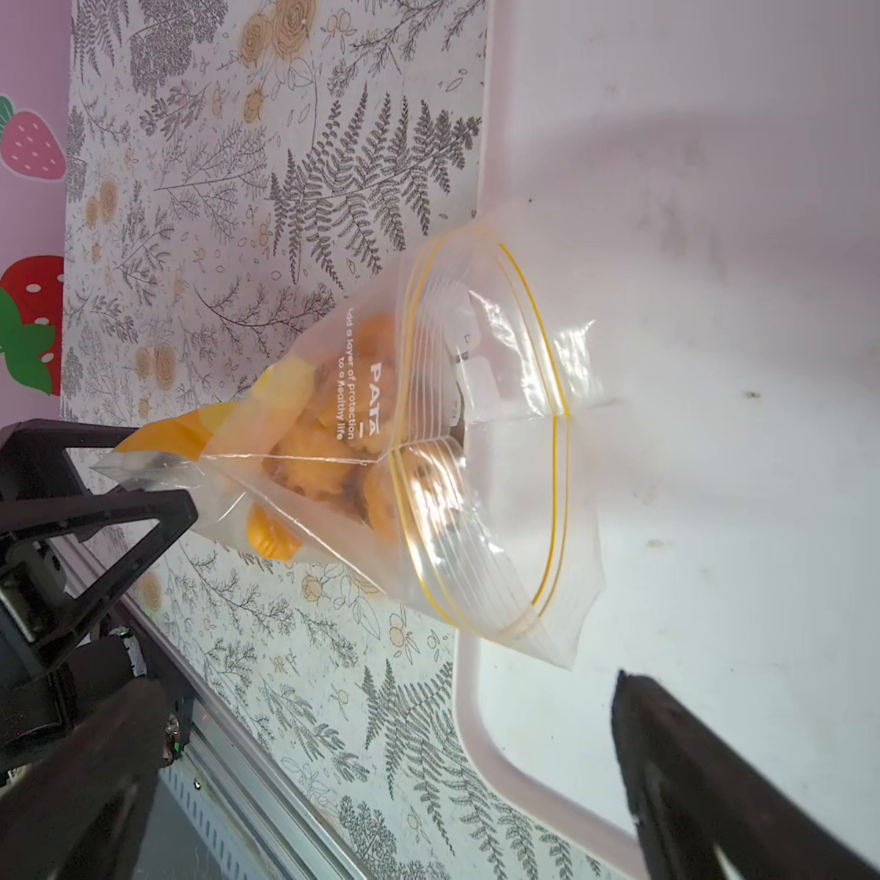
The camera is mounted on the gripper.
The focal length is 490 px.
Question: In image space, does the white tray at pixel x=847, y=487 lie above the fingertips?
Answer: Yes.

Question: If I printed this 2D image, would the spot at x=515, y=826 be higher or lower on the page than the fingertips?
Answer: Lower.

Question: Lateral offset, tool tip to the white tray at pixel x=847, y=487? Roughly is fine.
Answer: 15 cm right.

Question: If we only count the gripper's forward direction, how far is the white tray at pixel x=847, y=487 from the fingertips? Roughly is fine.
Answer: Around 7 cm.

